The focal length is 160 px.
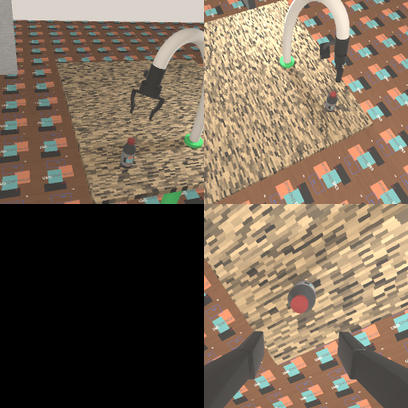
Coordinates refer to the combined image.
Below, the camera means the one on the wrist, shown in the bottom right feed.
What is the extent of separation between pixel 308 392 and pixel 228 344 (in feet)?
2.986

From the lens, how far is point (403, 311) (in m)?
1.271

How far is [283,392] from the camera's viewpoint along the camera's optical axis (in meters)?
1.533

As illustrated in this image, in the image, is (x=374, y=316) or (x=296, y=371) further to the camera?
(x=296, y=371)

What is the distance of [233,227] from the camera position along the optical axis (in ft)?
1.244

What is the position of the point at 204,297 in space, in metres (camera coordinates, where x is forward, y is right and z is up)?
(1.326, -0.877, 0.069)

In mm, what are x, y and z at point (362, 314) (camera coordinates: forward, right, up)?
(415, 144, -25)

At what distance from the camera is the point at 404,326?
1299mm

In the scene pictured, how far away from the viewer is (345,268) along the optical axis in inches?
15.34

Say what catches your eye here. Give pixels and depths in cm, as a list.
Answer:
- bottle [301,300]: 26.7 cm

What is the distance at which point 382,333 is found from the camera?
1324 mm

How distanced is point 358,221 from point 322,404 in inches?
65.80

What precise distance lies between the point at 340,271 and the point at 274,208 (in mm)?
204

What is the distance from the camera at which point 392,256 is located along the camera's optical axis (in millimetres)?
378

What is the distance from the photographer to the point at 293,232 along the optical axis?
0.376m

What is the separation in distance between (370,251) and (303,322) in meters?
0.235
